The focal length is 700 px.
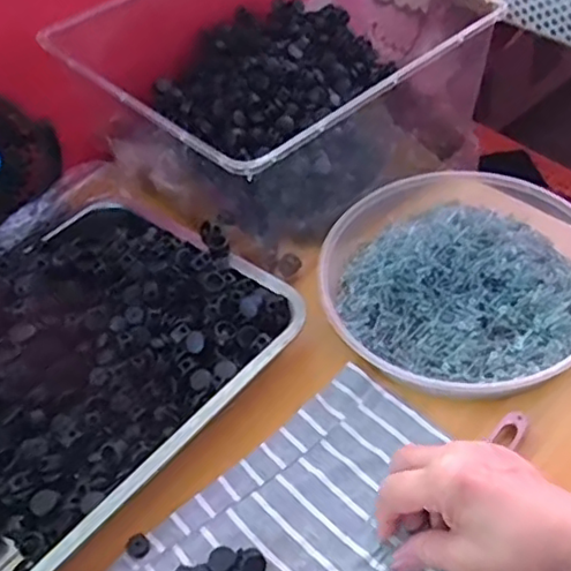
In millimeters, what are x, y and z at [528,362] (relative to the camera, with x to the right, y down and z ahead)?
(175, 56, 484)

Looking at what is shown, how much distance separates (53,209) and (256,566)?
0.35m

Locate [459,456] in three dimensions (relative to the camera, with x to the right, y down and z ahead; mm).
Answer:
(98, 96, 380)

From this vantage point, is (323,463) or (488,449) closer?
(488,449)

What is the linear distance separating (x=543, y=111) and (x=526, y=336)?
1190mm

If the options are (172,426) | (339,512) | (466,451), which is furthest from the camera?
(172,426)

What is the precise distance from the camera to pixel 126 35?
2.857 feet

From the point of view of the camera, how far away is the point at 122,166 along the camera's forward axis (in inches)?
27.54

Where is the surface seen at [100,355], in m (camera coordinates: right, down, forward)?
(-0.136, 0.054, 0.536)

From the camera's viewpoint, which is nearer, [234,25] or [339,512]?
[339,512]

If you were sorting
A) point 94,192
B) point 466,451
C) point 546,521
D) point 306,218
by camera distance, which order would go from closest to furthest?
point 546,521 < point 466,451 < point 306,218 < point 94,192

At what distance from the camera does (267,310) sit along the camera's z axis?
528mm

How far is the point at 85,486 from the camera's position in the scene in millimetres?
470

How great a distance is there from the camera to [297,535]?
44.3 centimetres

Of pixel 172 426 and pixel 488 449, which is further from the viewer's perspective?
pixel 172 426

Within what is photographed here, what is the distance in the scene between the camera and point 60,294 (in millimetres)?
545

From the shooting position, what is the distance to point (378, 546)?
0.43m

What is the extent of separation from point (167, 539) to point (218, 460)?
6.2cm

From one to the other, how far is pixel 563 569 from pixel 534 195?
340 mm

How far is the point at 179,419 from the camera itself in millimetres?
503

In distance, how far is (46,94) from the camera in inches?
28.49

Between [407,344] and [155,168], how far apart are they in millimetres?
307

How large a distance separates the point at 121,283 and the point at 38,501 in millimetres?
169
